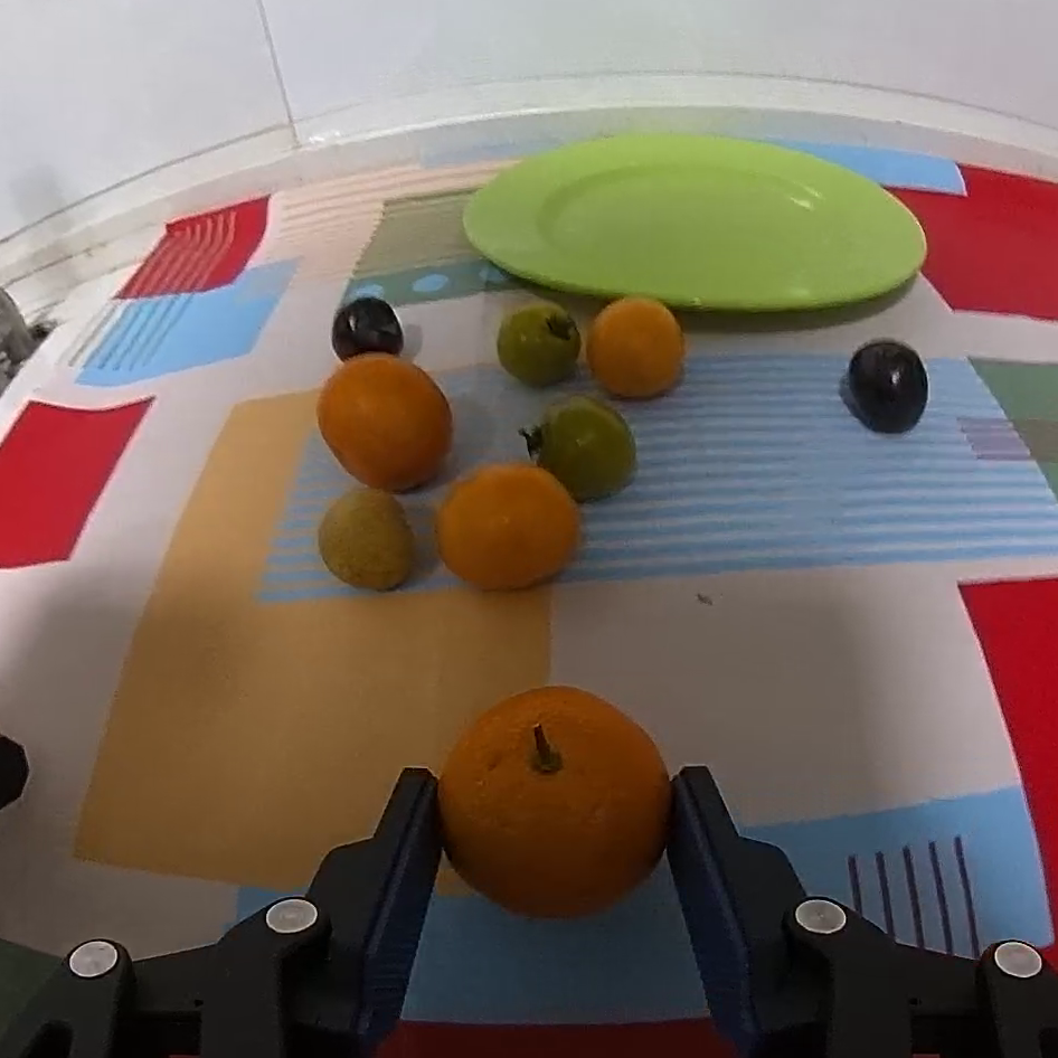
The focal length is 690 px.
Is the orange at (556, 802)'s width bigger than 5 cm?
nope
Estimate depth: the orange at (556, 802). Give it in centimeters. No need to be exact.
Roughly 10 cm.
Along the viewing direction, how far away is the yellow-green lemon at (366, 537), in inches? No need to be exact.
7 in.
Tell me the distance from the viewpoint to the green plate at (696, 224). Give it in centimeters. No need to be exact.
The depth is 29 cm.
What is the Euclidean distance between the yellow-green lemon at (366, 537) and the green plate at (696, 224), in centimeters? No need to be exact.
I get 24 cm.
